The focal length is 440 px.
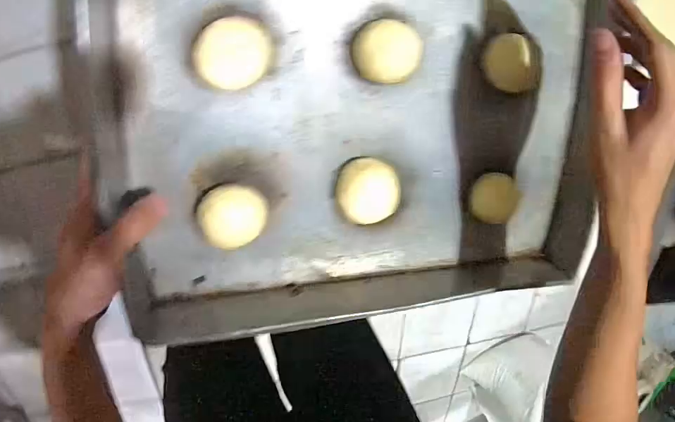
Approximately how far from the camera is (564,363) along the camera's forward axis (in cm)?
33.3

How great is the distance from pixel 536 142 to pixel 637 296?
195mm

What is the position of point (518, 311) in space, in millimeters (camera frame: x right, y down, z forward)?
(718, 377, 1602)

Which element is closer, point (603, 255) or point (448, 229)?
point (603, 255)

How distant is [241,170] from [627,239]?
29.2 centimetres

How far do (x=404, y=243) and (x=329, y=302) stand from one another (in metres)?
0.094

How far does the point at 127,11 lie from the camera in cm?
27.3

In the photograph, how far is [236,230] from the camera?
340 mm

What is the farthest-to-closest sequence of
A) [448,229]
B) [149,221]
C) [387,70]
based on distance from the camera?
[448,229]
[387,70]
[149,221]

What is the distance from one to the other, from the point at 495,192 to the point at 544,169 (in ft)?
0.212

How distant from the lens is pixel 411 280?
42.9cm

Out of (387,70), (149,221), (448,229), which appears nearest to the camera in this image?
(149,221)

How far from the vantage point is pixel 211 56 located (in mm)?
293

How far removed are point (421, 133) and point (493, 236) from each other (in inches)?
5.72

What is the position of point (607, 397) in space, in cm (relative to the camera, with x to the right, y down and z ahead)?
(22.9, 14.5, 29.3)

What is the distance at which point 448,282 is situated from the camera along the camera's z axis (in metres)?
0.445

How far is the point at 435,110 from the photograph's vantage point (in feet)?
1.218

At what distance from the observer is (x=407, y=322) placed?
145.2 centimetres

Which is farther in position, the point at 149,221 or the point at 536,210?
the point at 536,210

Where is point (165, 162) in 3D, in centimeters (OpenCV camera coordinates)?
(-13.1, -4.1, 31.9)

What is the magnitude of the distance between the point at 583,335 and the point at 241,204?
11.63 inches

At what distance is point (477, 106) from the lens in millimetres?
377
